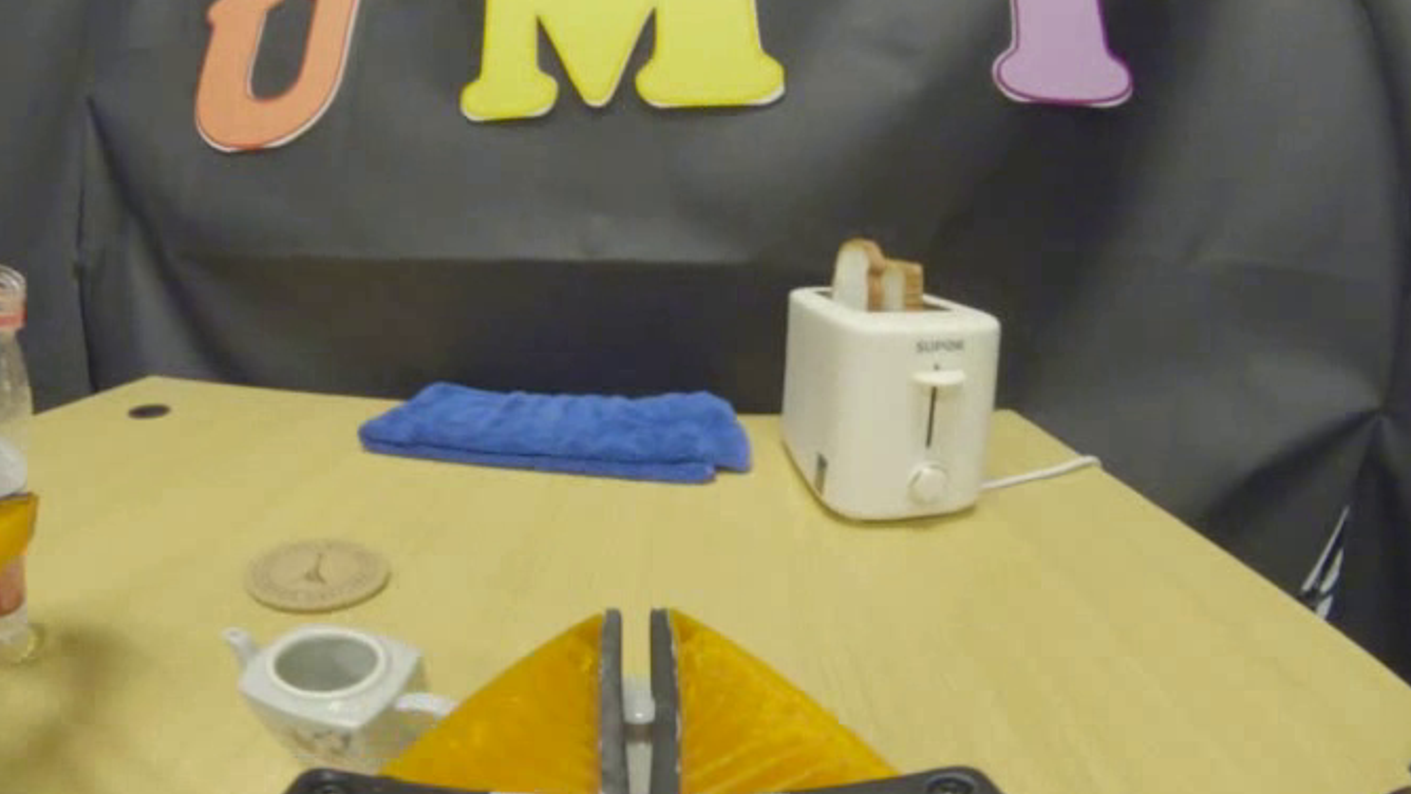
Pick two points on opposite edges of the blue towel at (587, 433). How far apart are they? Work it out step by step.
Real size ≈ 36.7 cm
Opposite edges: (362, 426), (746, 439)
Size in the image = √((746 - 362)² + (439 - 426)²) = 384 px
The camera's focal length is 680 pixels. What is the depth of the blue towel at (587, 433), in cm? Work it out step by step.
Depth = focal length × real size / size in the image = 680 × 36.7 / 384 = 65.0 cm
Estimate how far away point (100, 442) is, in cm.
53.9
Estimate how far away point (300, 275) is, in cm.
77.7
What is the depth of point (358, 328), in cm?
78.1
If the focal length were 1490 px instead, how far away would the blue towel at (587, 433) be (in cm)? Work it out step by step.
Depth = focal length × real size / size in the image = 1490 × 36.7 / 384 = 142.4 cm
